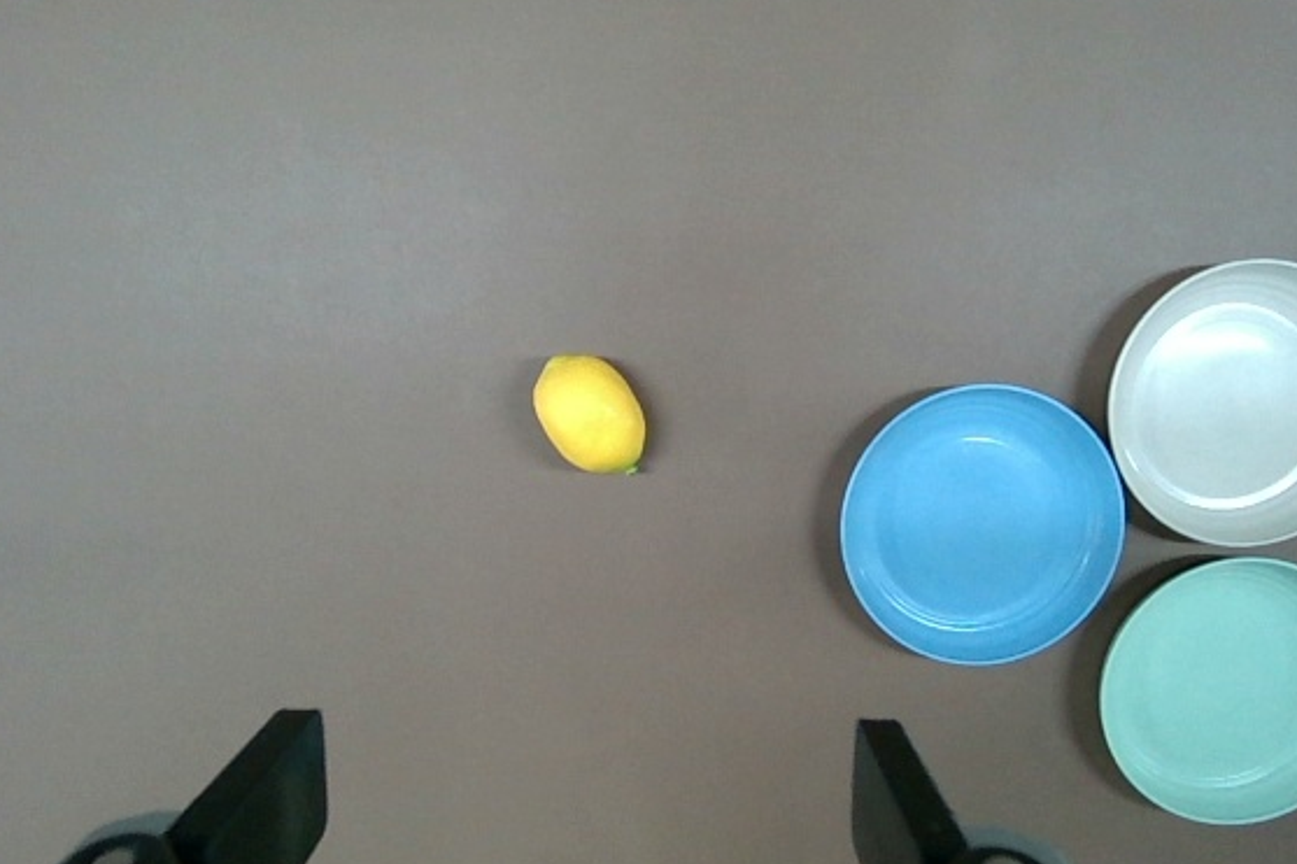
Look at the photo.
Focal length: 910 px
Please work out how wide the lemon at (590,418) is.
~0.068 m
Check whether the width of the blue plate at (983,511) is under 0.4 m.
yep
